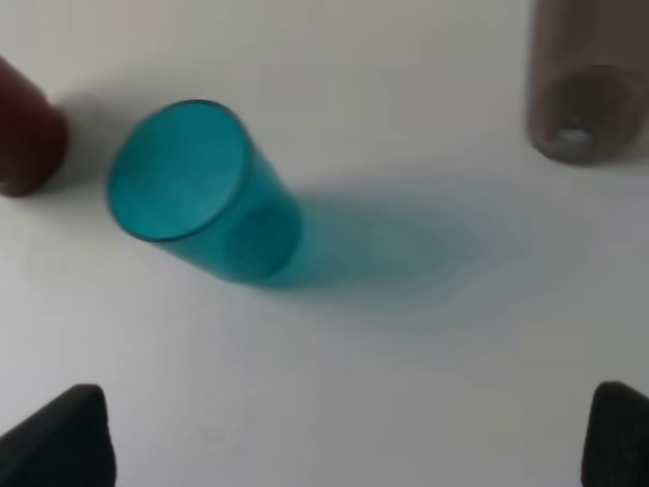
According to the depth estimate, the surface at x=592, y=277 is 0.315 m from the camera.
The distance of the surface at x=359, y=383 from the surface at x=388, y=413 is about 0.022 m.
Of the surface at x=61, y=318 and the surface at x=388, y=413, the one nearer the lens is the surface at x=388, y=413.
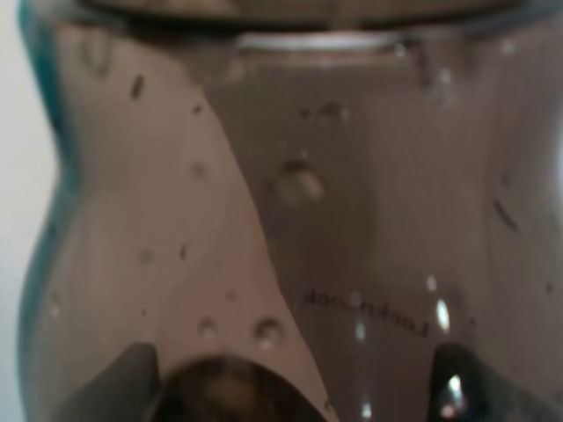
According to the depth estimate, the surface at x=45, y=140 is 0.209 m from the camera.
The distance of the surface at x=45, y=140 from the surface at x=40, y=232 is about 0.036 m.
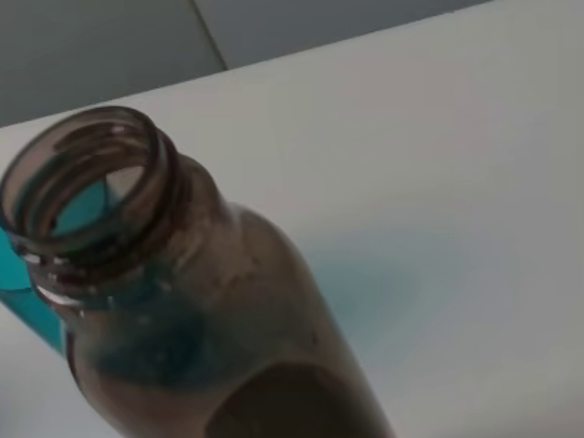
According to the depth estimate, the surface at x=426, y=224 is 0.431 m from the camera.
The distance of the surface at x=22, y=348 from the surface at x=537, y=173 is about 0.269 m.
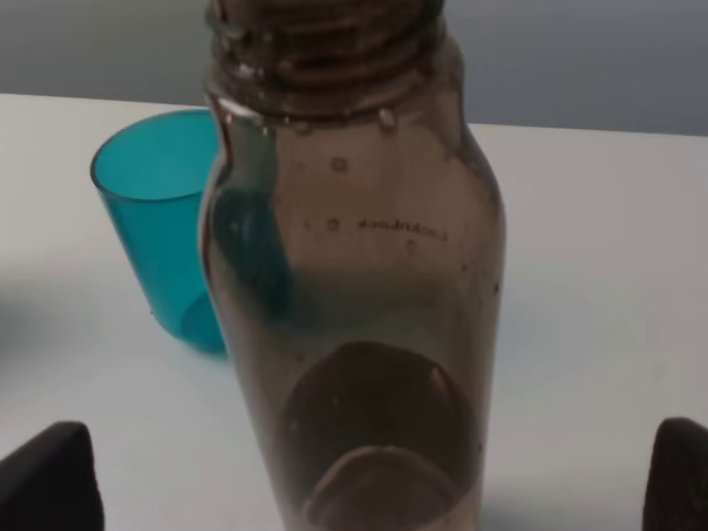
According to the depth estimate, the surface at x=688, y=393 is 0.310 m from the camera.
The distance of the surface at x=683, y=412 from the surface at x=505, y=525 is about 0.094 m.
